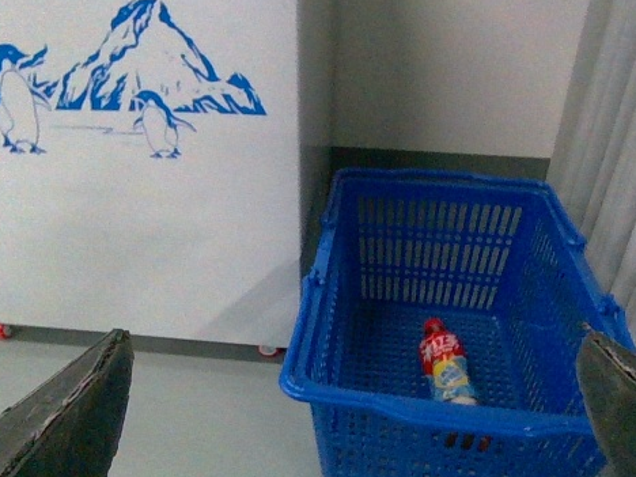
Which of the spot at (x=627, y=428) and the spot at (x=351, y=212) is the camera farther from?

the spot at (x=351, y=212)

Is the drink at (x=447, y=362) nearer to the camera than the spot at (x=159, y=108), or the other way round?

the spot at (x=159, y=108)

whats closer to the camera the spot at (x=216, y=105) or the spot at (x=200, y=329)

the spot at (x=216, y=105)

